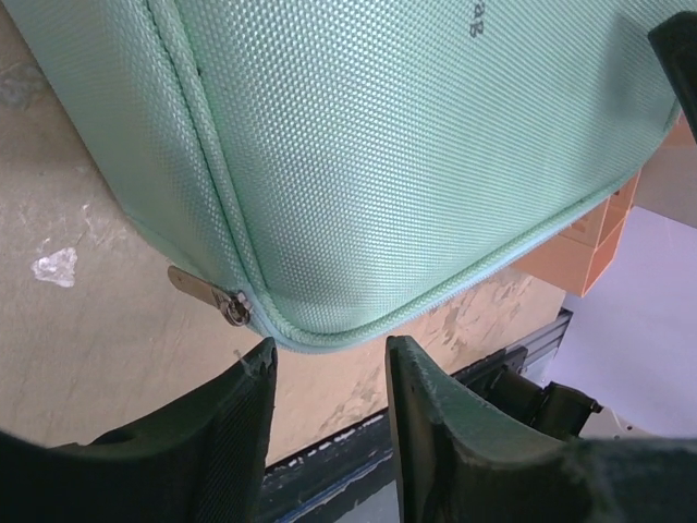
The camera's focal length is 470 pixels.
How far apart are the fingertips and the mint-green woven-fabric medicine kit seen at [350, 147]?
0.061 m
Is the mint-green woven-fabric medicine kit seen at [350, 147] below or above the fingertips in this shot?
above
